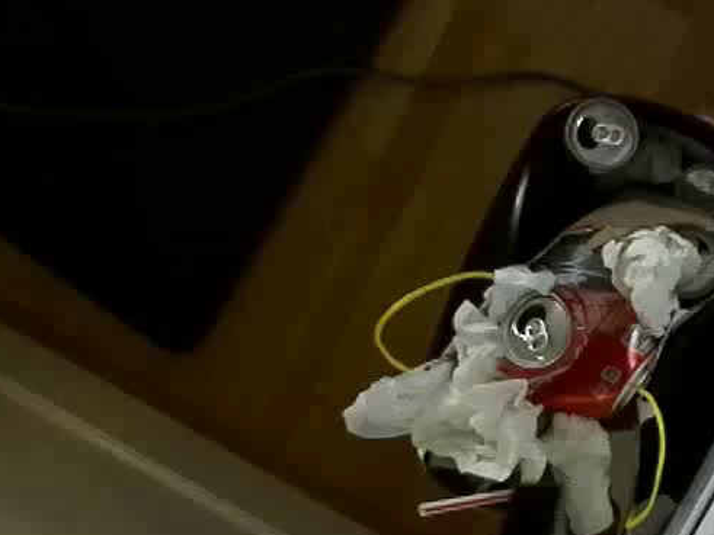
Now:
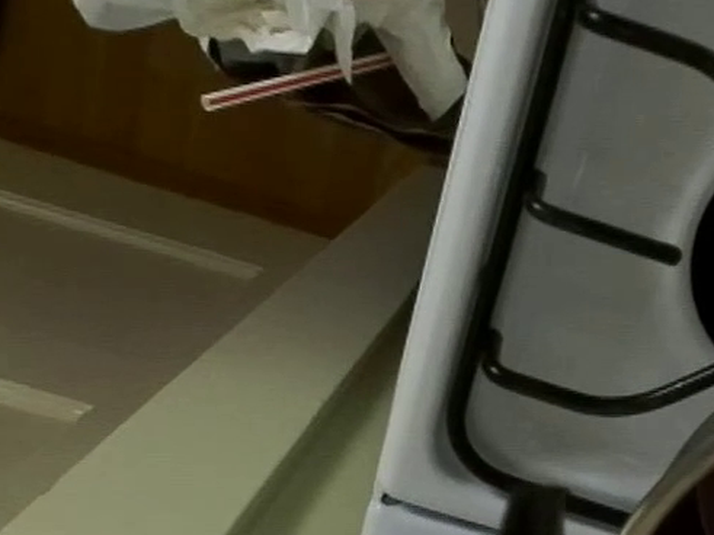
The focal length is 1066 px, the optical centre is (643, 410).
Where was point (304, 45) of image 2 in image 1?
[502, 476]
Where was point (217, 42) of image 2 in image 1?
[431, 454]
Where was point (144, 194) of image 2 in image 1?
[282, 491]
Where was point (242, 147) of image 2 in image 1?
[374, 468]
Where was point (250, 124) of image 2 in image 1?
[387, 450]
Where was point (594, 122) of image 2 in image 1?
out of view
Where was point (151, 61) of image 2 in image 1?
[322, 385]
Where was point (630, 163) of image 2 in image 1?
out of view
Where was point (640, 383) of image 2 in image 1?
out of view
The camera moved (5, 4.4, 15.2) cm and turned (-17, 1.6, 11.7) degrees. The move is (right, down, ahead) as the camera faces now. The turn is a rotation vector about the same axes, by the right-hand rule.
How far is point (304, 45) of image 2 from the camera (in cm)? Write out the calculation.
Match in image 1: (502, 476)
Lens distortion: small
With the camera's turn undone = (502, 476) rotated by (17, -1.6, -11.7) degrees = (452, 188)
Shift in x = 452 − 304 = 148 px
Pixels from centre = 452 − 643 = -191 px
Depth = (focal length × move right − pixels from centre × move ahead) / shift = (1066 × 5 − (-191) × 15.2) / 148 = (5330 − (-2903.2)) / 148 = 8233.2 / 148 = 55.6 cm
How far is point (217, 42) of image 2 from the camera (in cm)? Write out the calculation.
Match in image 1: (431, 454)
Lens distortion: small
With the camera's turn undone = (431, 454) rotated by (17, -1.6, -11.7) degrees = (375, 181)
Shift in x = 375 − 217 = 158 px
Pixels from centre = 375 − 643 = -268 px
Depth = (focal length × move right − pixels from centre × move ahead) / shift = (1066 × 5 − (-268) × 15.2) / 158 = (5330 − (-4073.6)) / 158 = 9403.6 / 158 = 59.5 cm
